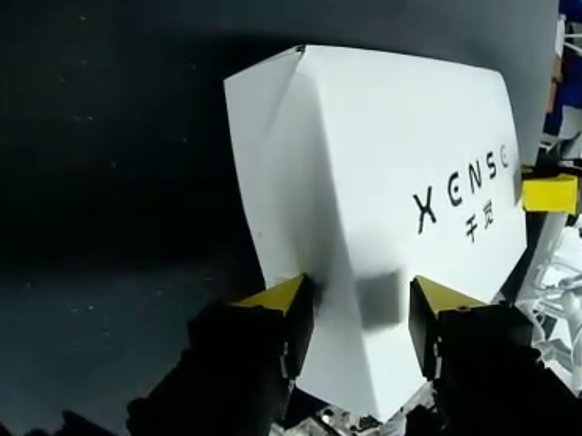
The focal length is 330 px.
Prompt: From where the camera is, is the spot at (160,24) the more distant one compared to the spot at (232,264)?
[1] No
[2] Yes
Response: [1]

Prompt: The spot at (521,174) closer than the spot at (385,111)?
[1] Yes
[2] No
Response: [2]

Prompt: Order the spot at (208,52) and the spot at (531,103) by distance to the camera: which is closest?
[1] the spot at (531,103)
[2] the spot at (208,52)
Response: [2]

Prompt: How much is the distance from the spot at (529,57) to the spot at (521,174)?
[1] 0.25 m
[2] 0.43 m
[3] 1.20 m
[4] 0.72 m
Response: [1]

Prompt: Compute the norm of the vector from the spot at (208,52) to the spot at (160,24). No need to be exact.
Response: 0.02 m

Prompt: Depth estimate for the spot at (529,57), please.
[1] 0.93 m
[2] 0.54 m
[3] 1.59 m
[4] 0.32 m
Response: [4]

